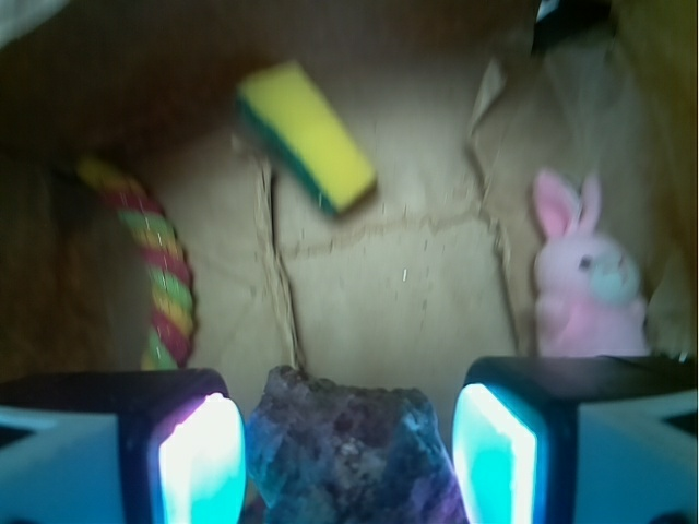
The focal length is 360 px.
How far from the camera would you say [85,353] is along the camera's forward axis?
168 mm

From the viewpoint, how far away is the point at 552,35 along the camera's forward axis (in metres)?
0.163

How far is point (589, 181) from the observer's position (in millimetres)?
165

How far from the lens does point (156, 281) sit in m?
0.166

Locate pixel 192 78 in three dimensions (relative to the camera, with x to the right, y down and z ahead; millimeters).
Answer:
(-64, -87, 162)

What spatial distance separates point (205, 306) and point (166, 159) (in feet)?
0.254

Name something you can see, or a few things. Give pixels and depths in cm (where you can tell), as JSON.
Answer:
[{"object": "rock", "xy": [350, 453]}, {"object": "rope", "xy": [157, 262]}, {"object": "sponge", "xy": [307, 132], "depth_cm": 14.8}, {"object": "bunny", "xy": [584, 277], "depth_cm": 13.4}]

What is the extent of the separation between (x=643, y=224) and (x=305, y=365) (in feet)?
0.561

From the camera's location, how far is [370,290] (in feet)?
0.584

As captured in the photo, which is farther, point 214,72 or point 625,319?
point 214,72

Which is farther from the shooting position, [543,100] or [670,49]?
[543,100]

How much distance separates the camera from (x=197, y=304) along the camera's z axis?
0.588 feet

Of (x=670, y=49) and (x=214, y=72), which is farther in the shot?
(x=214, y=72)

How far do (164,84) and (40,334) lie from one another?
125 mm

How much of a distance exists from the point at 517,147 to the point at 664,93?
0.063 m

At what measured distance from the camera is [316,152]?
0.151 m

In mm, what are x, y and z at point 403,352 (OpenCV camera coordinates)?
(34, 41, 172)

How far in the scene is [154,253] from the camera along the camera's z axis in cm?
16.8
